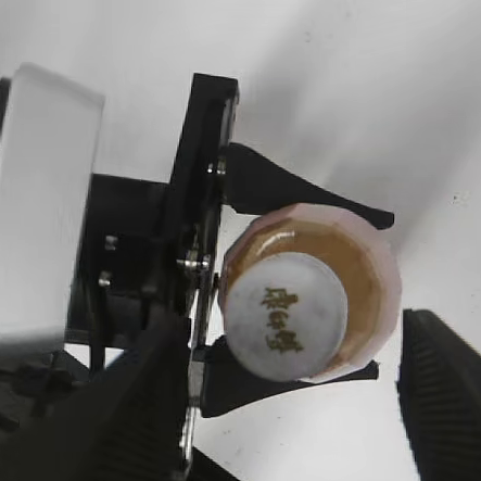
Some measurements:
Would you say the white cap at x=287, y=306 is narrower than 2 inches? yes
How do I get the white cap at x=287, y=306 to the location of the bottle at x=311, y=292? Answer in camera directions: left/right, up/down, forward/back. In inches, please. right by 0.2 inches, up by 0.1 inches and forward by 0.0 inches
